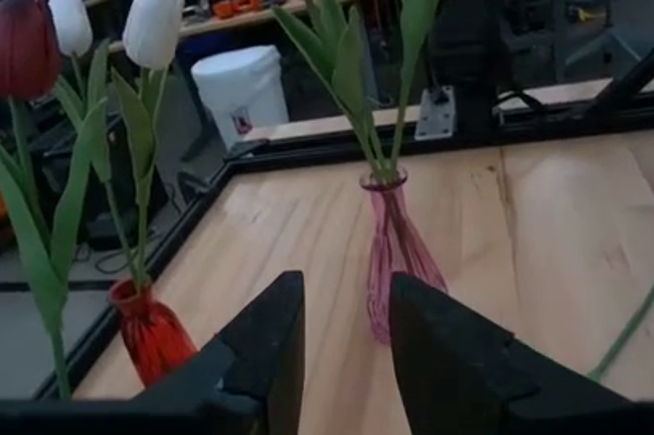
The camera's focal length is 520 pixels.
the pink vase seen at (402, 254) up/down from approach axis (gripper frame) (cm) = down: 11.2
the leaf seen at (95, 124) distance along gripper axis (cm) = 15.2
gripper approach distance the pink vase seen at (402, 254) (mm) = 264
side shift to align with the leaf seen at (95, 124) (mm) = left: 113
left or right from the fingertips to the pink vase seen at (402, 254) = right
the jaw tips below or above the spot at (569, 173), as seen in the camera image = below
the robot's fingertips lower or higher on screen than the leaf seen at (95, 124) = lower
